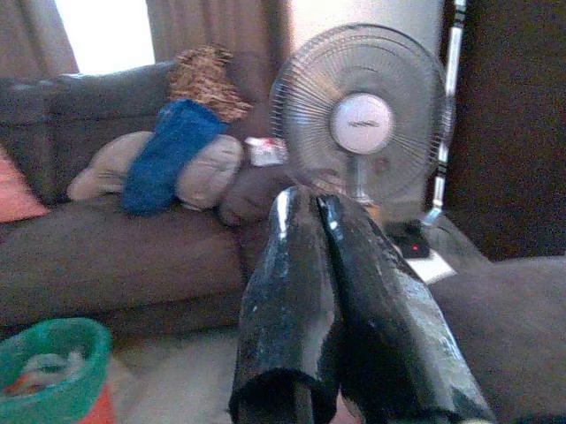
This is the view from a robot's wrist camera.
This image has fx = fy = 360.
From the lens, the spot at x=360, y=154 is about 73.6 cm away.
Of the spot at x=186, y=96 and the spot at x=373, y=27, the lower depth value goes to the spot at x=373, y=27.
The distance from the camera to the spot at x=221, y=164 is 109.4 cm.
